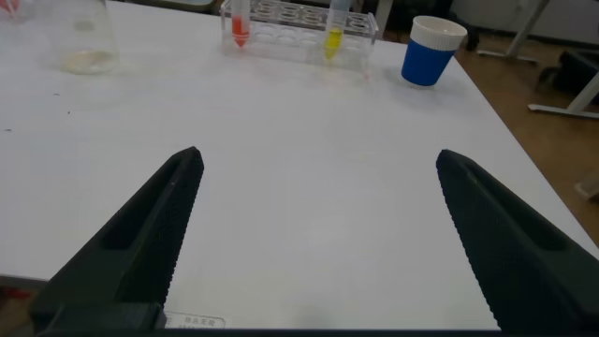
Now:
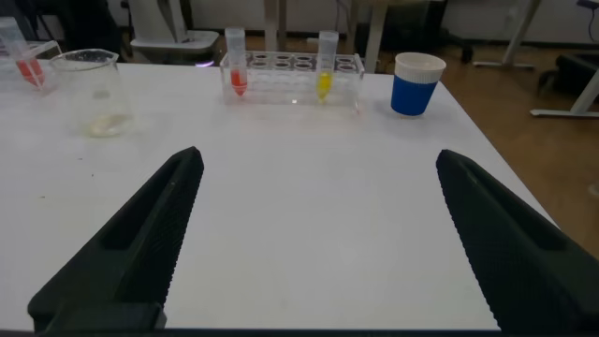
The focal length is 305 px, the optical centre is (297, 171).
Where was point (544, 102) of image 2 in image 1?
[542, 98]
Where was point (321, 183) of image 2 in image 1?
[323, 144]
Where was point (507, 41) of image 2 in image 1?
[514, 33]
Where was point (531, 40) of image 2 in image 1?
[537, 34]
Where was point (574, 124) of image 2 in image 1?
[568, 123]
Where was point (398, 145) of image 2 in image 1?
[406, 114]
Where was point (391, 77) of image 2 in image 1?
[404, 45]
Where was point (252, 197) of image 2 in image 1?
[247, 152]
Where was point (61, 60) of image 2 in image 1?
out of view
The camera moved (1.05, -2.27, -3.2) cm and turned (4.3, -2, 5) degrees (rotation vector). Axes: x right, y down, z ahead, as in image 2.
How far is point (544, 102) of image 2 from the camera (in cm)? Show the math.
Match in image 1: (542, 98)
Lens distortion: small
Without the rotation = (542, 98) rotated by (-4.3, 2, -5) degrees = (549, 98)
Shift in x = 549 - 544 = 5 px, too small to triangulate
Estimated depth: about 224.1 cm
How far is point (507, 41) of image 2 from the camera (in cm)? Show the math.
Match in image 1: (514, 33)
Lens distortion: small
Without the rotation = (514, 33) rotated by (-4.3, 2, -5) degrees = (511, 38)
Shift in x = 511 - 507 = 4 px, too small to triangulate
Estimated depth: about 331.8 cm
